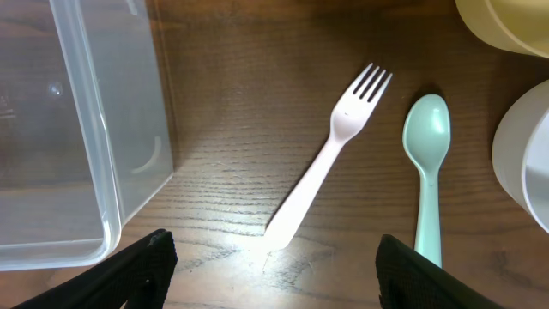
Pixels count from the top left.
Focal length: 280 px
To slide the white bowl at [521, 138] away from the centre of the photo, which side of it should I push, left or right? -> Left
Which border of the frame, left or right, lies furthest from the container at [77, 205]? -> Right
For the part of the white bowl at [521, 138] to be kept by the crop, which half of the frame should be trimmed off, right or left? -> Left
